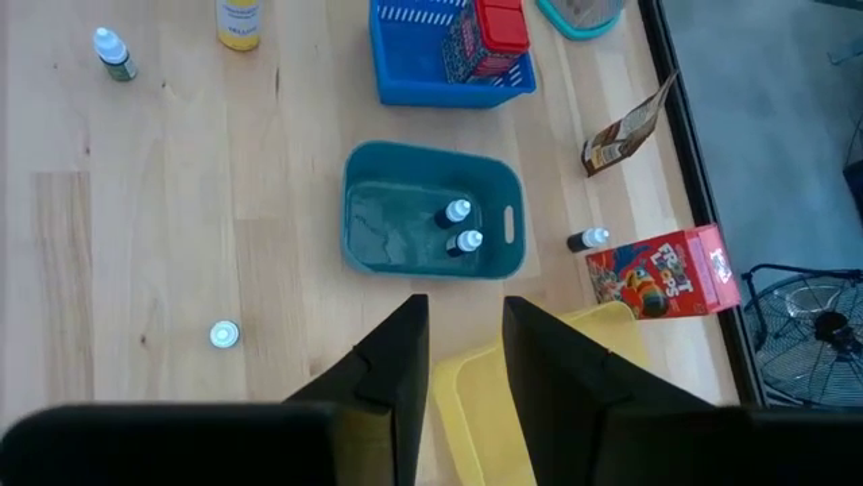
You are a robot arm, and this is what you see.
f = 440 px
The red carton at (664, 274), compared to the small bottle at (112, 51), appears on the right side in the image.
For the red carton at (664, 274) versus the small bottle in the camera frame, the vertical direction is down.
